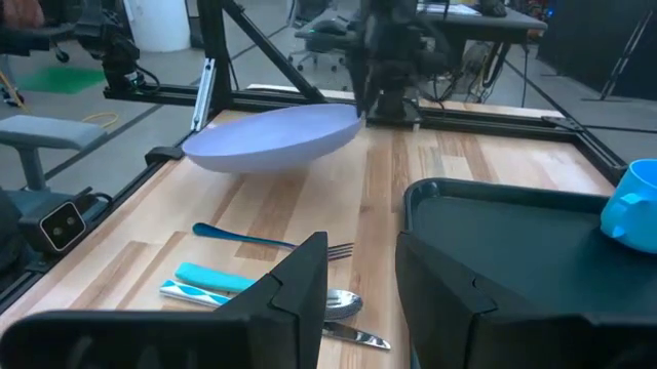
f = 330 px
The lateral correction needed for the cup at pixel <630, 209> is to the right.
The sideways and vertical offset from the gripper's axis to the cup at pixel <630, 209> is 0.340 meters right and 0.105 meters down.
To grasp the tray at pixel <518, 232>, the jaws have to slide right.
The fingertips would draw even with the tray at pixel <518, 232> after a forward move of 0.287 meters.
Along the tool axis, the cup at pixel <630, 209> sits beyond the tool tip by 0.256 meters.
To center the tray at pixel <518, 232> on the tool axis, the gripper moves 0.234 meters right and 0.151 meters down.
